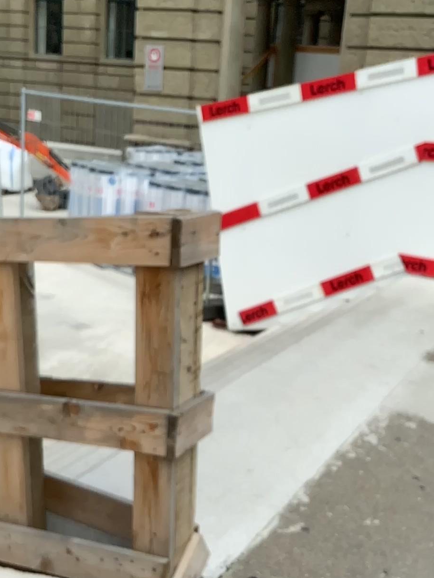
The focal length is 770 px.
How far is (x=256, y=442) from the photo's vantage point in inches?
125

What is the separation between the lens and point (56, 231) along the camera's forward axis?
2046mm

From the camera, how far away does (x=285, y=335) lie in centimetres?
459

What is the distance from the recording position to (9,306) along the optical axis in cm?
225

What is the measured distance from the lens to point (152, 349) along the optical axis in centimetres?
204

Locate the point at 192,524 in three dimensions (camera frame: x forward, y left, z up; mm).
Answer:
(2222, 72, -687)

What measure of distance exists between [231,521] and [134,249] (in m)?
1.12

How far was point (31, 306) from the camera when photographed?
229 cm

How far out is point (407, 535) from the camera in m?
2.59

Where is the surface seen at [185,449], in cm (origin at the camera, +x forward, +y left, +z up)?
(209, 9, -44)

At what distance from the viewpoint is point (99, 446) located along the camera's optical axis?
7.28 ft

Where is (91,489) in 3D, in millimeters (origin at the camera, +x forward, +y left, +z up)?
(2433, 397, -636)

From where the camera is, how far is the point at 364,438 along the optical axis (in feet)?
10.9
